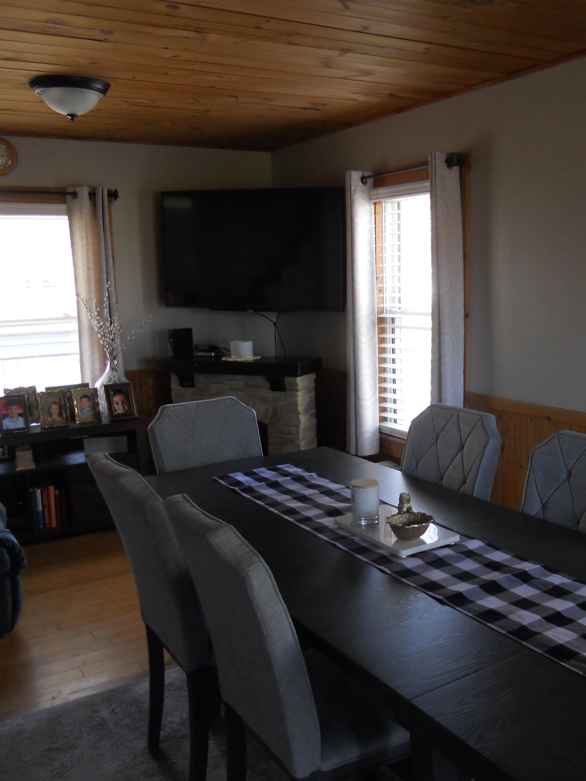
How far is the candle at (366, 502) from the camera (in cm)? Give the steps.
Opposite edges: (363, 478), (367, 524)
True span ≈ 13.2 cm
Span in the image = sqrt((367 - 363)^2 + (524 - 478)^2) = 46 px
Focal length ≈ 810 px
Depth = focal length * true span / span in the image = 810 * 13.2 / 46 = 232.4 cm
